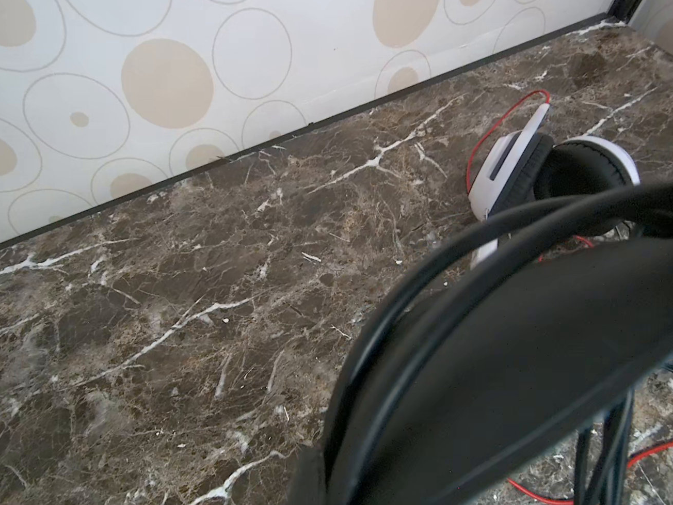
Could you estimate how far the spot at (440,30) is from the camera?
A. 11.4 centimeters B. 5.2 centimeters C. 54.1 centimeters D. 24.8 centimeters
C. 54.1 centimeters
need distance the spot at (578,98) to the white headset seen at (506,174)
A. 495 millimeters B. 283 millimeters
B. 283 millimeters
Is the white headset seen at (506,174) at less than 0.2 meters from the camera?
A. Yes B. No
B. No
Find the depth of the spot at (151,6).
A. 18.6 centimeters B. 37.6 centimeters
B. 37.6 centimeters
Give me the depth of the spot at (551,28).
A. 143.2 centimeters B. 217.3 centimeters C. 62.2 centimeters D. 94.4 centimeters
C. 62.2 centimeters
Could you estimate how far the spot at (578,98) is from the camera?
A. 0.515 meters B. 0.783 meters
A. 0.515 meters
